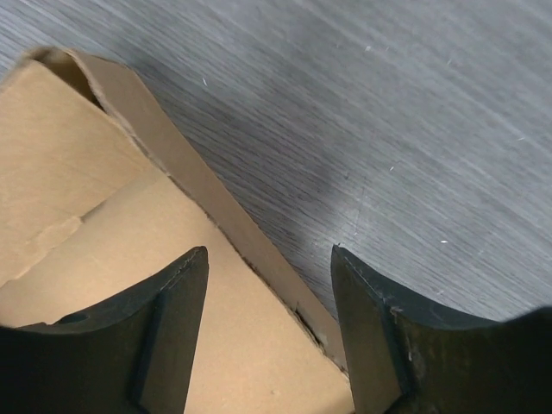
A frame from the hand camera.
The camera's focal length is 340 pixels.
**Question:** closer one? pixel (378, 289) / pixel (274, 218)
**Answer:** Pixel (378, 289)

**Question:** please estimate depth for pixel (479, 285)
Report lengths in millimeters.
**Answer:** 201 millimeters

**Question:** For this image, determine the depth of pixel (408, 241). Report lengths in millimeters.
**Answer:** 193 millimeters

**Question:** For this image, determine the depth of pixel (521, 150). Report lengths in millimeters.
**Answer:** 175 millimeters

